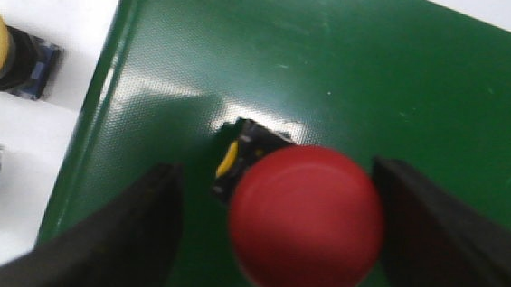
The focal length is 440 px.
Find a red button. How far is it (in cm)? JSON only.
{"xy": [306, 220], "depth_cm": 10.2}
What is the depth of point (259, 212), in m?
0.102
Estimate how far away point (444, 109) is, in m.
0.196
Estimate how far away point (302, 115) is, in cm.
18.5
